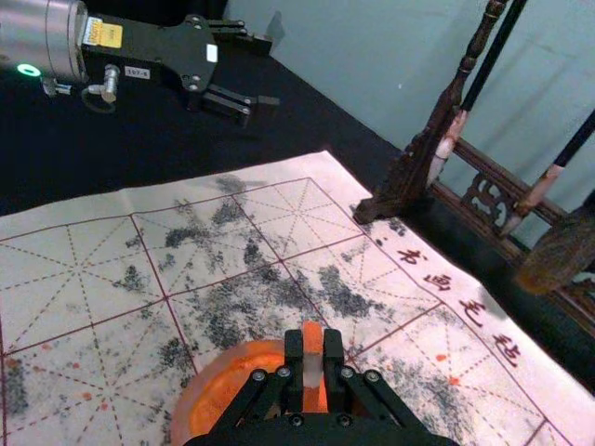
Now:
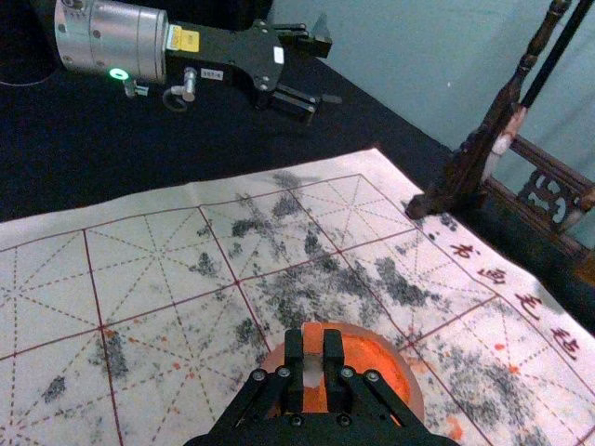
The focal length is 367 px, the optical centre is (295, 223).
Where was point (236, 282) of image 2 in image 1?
[165, 298]
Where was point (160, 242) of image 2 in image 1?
[82, 256]
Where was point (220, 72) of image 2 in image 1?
[147, 71]
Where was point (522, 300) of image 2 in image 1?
[466, 307]
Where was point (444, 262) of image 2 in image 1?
[391, 269]
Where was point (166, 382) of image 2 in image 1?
[73, 416]
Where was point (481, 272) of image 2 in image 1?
[426, 279]
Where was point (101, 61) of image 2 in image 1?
[5, 55]
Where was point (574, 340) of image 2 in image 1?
[515, 346]
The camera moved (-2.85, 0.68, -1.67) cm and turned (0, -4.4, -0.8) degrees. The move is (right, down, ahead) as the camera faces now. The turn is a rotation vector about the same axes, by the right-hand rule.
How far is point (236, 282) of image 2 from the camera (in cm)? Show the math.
Same point in image 1: (165, 298)
Lens distortion: small
With the camera's turn undone = (165, 298) rotated by (0, 4.4, 0.8) degrees = (195, 295)
Disparity in x = 195 - 236 = -41 px
Pixels from centre = 195 - 295 = -100 px
Depth = (focal length * move right - pixels from centre * move ahead) / disparity = (367 * (-2.85) - (-100) * (-1.67)) / (-41) = (-1045.95 - 167) / (-41) = -1212.95 / (-41) = 29.6 cm
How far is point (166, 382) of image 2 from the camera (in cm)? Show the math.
Same point in image 1: (73, 416)
Lens distortion: small
With the camera's turn undone = (73, 416) rotated by (0, 4.4, 0.8) degrees = (107, 405)
Disparity in x = 107 - 166 = -59 px
Pixels from centre = 107 - 295 = -188 px
Depth = (focal length * move right - pixels from centre * move ahead) / disparity = (367 * (-2.85) - (-188) * (-1.67)) / (-59) = (-1045.95 - 313.96) / (-59) = -1359.91 / (-59) = 23.0 cm
